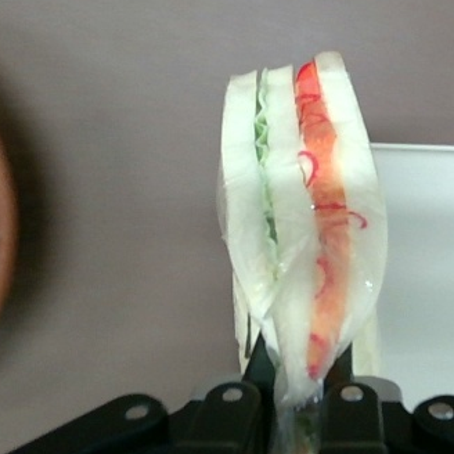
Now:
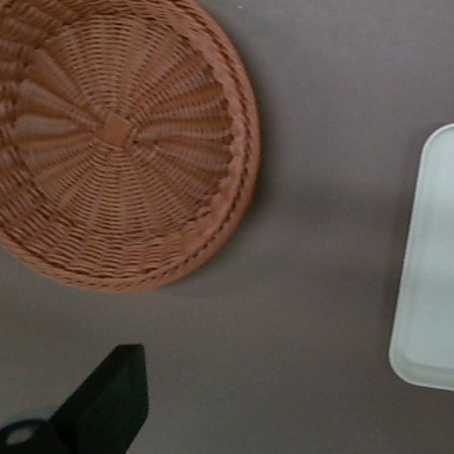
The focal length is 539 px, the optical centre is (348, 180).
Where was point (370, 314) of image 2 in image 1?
hidden
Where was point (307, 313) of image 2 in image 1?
hidden
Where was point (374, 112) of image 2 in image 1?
[186, 138]
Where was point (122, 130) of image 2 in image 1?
out of view
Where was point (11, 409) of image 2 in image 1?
out of view
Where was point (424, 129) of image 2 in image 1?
hidden
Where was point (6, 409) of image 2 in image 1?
out of view
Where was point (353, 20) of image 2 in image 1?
[140, 19]
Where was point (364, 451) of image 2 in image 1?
out of view
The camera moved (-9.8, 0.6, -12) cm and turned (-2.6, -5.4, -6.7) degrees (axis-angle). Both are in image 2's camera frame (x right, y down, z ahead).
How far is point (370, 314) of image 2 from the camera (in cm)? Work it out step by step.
Same point in image 1: hidden, so can't triangulate
Estimated depth ~ 54.1 cm
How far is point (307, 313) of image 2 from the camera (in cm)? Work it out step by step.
Same point in image 1: hidden, so can't triangulate
Estimated depth ~ 54.5 cm
